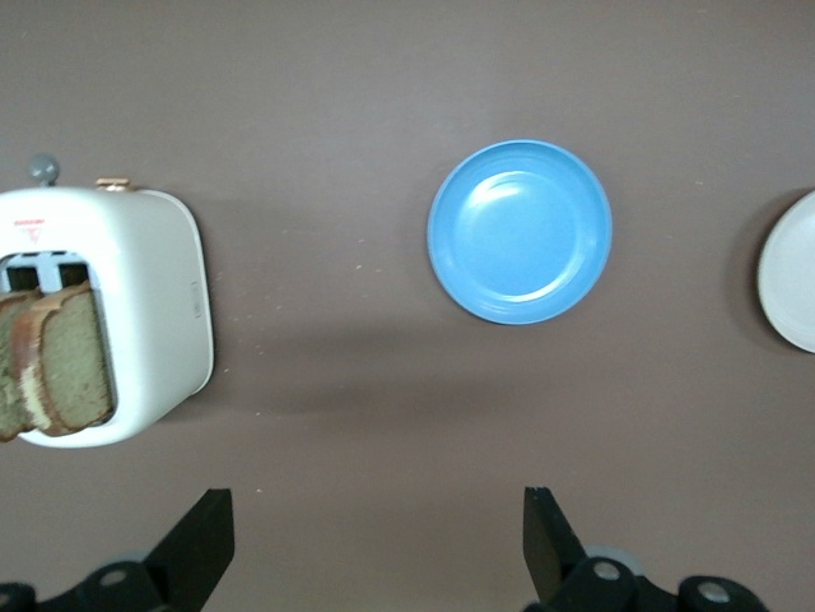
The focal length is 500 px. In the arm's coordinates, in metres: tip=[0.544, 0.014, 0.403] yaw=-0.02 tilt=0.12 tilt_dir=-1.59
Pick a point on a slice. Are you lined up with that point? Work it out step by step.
Slice: pixel (57, 351)
Where the gripper would land: (402, 291)
Gap right in the picture ≈ -0.250 m
Gap up in the picture ≈ -0.003 m
Picture right, in the arm's axes = (cos(yaw), sin(yaw)) = (cos(-0.02), sin(-0.02)) = (1.000, -0.020)
Picture up, in the arm's axes = (-sin(yaw), cos(yaw)) = (0.020, 1.000)
Move = gap right × picture right + gap up × picture up = -0.250 × (1.000, -0.020) + (-0.003) × (0.020, 1.000) = (-0.250, 0.002) m
Goal = tip + move = (0.544, 0.014) + (-0.250, 0.002) = (0.294, 0.016) m
Length of the move = √((-0.250)² + 0.002²) = 0.250 m
Lined up (within 0.02 m)? 0.250 ≥ 0.02, so no
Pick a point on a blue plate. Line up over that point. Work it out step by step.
Blue plate: pixel (518, 226)
Where the gripper would land: (402, 291)
Gap right in the picture ≈ 0.132 m
Gap up in the picture ≈ 0.072 m
Picture right, in the arm's axes = (cos(yaw), sin(yaw)) = (cos(-0.02), sin(-0.02)) = (1.000, -0.020)
Picture up, in the arm's axes = (-sin(yaw), cos(yaw)) = (0.020, 1.000)
Move = gap right × picture right + gap up × picture up = 0.132 × (1.000, -0.020) + 0.072 × (0.020, 1.000) = (0.133, 0.069) m
Goal = tip + move = (0.544, 0.014) + (0.133, 0.069) = (0.677, 0.083) m
Length of the move = √(0.133² + 0.069²) = 0.150 m
Lined up before the move (within 0.02 m)? 0.150 ≥ 0.02, so no
